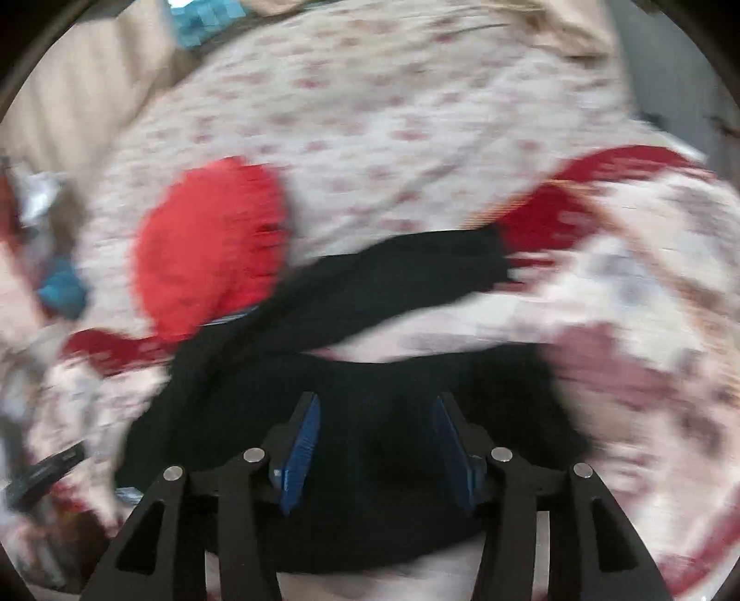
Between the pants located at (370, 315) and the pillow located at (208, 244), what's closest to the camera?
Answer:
the pants
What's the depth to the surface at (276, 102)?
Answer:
39.7 cm
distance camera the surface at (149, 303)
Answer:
44.4 cm
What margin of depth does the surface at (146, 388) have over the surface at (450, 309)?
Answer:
7.7 cm
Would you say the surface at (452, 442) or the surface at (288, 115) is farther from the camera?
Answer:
the surface at (288, 115)
